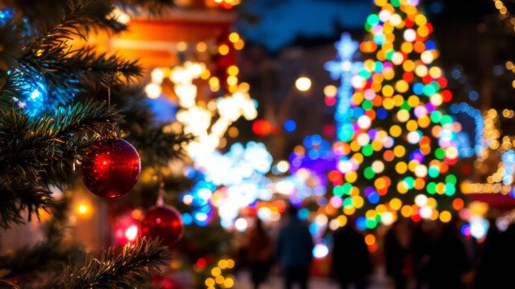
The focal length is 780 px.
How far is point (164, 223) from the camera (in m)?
4.316
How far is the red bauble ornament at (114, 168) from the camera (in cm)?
300.8
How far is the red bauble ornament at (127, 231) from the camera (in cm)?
762.9
